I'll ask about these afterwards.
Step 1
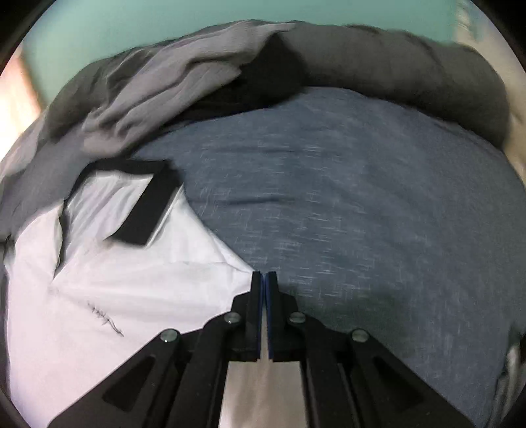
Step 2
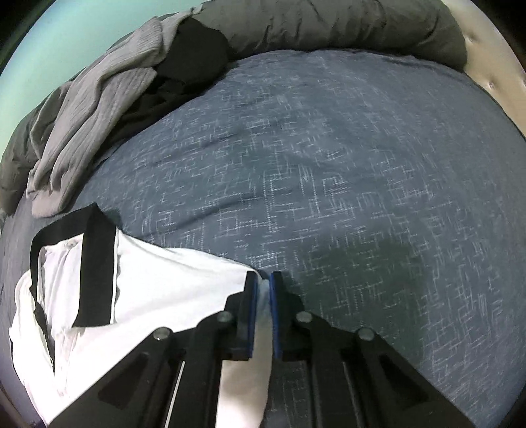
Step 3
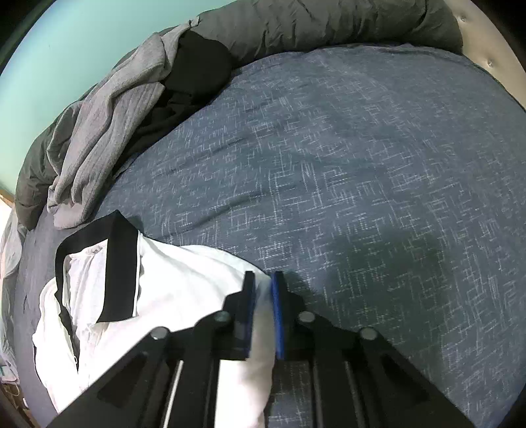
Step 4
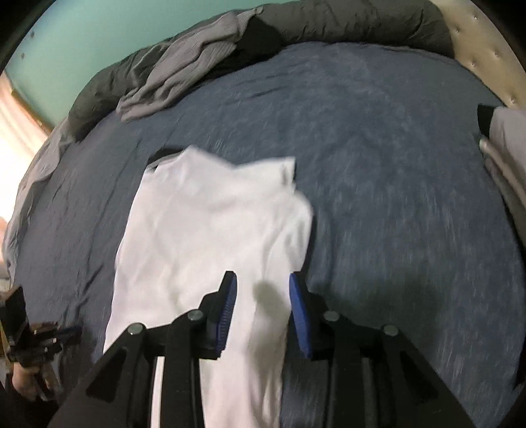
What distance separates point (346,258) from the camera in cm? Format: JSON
{"result_cm": 16.1}
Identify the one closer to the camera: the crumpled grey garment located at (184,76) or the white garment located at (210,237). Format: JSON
{"result": "white garment"}
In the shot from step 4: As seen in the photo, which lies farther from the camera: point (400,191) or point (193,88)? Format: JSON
{"result": "point (193,88)"}
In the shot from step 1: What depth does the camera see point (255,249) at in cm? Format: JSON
{"result_cm": 17.2}
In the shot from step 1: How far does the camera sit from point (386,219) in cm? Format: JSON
{"result_cm": 18.1}
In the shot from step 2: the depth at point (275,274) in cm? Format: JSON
{"result_cm": 12.1}
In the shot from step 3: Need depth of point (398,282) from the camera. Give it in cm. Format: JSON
{"result_cm": 10.8}
